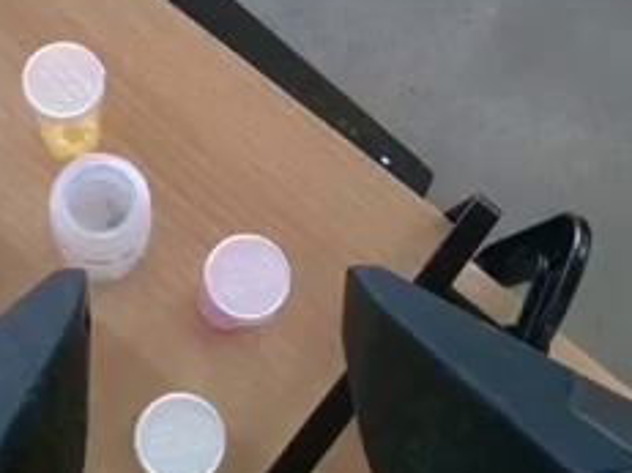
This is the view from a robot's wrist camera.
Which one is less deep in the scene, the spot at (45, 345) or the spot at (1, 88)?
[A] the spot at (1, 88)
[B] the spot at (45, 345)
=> B
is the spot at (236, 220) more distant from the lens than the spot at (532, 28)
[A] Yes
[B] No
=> B
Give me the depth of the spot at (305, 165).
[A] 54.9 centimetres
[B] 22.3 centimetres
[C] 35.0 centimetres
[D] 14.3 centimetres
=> C
